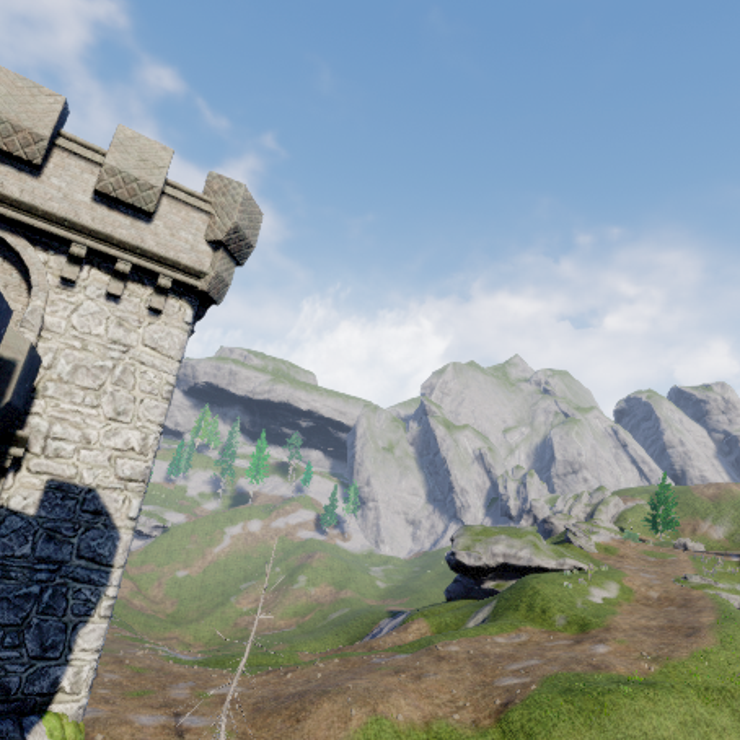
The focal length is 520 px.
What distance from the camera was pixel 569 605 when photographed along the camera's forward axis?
1517 inches

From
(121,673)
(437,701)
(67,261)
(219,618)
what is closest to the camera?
(67,261)

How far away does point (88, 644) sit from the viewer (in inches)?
434

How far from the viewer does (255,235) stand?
14810 millimetres

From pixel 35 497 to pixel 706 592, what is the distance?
4878 cm

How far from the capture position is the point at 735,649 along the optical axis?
3054 centimetres

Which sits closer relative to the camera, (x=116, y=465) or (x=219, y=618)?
(x=116, y=465)

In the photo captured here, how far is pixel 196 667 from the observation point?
3197 cm

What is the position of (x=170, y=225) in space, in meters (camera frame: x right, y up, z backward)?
(-5.13, 3.71, -13.22)

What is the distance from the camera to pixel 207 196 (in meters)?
14.1

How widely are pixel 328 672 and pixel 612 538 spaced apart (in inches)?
1797

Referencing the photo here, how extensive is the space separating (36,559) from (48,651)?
5.99 ft

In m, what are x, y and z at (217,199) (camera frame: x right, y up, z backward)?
(-4.15, 4.64, -14.02)

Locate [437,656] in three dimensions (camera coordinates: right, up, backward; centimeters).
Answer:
(398, -1698, -3133)

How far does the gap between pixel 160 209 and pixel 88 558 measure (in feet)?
27.6

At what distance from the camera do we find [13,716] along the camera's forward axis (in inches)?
395

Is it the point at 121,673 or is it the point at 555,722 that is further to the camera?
the point at 121,673

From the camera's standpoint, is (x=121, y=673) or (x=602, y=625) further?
(x=602, y=625)

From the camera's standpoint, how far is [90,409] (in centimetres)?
1186

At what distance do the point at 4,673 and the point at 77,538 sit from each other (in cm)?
265

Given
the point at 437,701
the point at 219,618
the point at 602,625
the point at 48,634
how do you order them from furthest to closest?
1. the point at 219,618
2. the point at 602,625
3. the point at 437,701
4. the point at 48,634

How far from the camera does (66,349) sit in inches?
465

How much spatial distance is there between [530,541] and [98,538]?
48349mm
